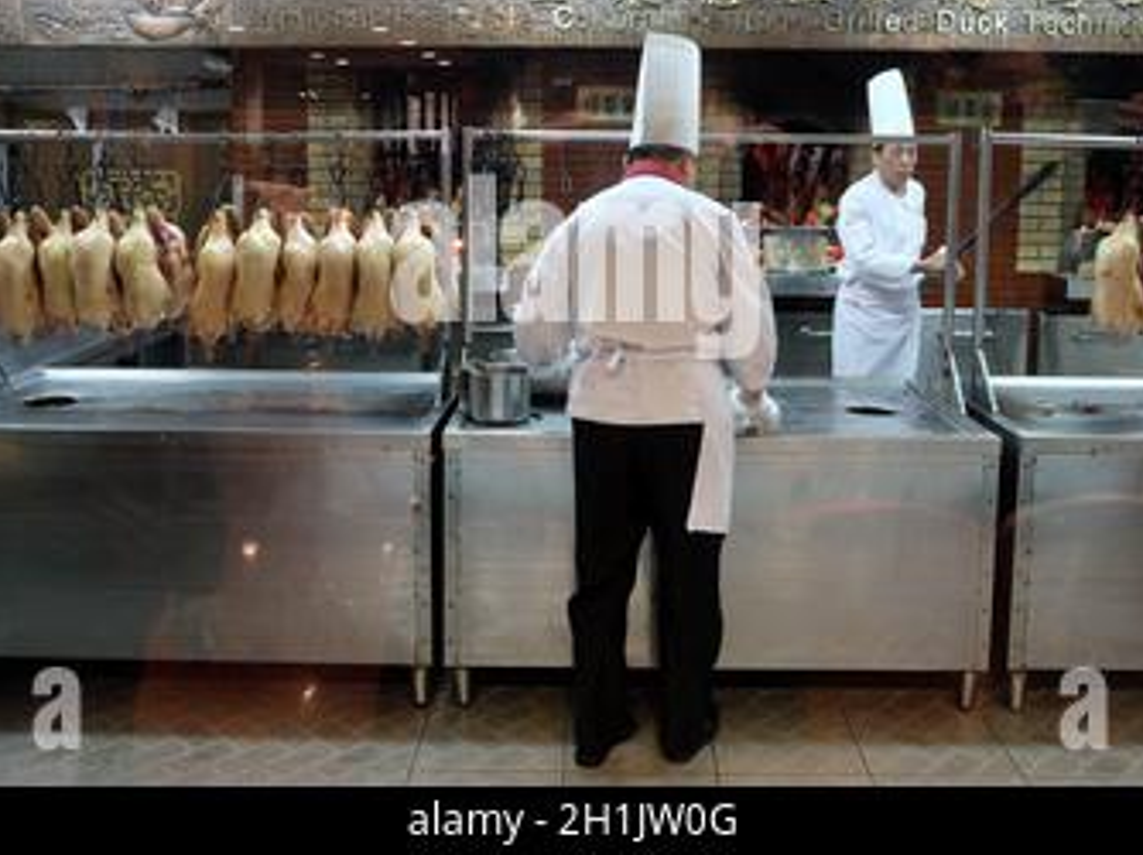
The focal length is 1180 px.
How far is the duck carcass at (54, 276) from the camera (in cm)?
295.4
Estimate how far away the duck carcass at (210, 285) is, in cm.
294.5
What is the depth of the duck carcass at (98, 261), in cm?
292.8
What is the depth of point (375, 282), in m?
2.922
